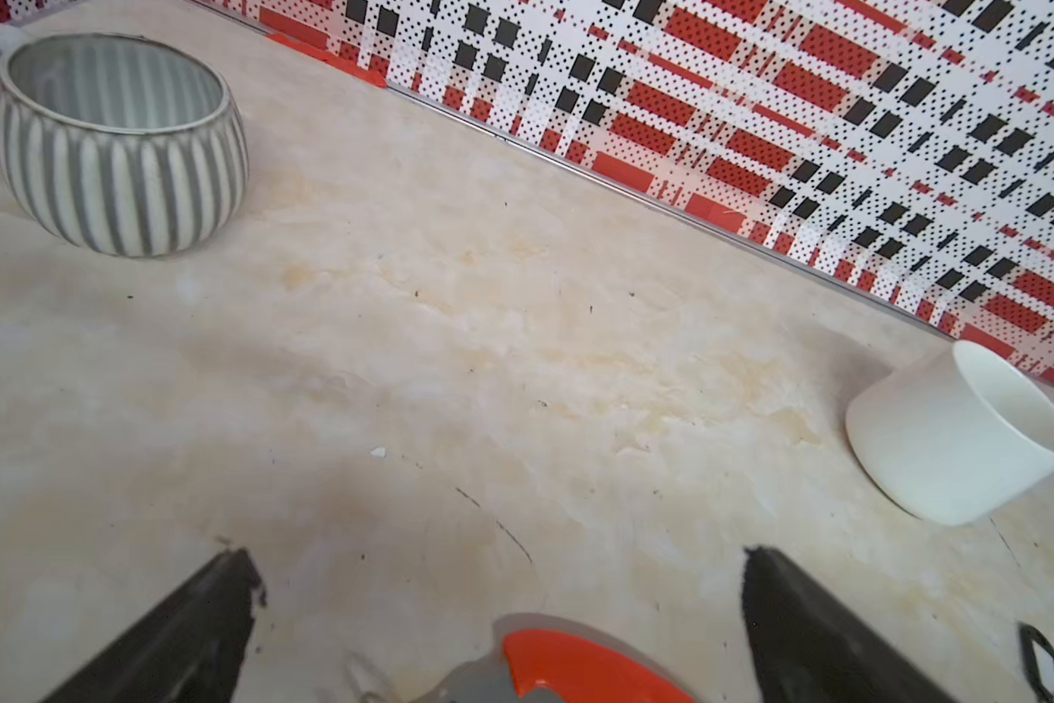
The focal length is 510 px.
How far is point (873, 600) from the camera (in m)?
0.292
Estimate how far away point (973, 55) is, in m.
0.440
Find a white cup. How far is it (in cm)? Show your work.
Pixel: (960, 434)
Edges: (876, 482), (1035, 385)
Size in pixels = sqrt((1035 - 876)^2 + (482 - 385)^2) = 186 px
Actual size ≈ 12.0 cm
Distance from the camera = focal length * actual size / size in pixels = 510 * 12.0 / 186 = 32.9 cm
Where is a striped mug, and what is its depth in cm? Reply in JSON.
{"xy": [105, 168], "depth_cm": 21.7}
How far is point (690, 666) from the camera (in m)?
0.232
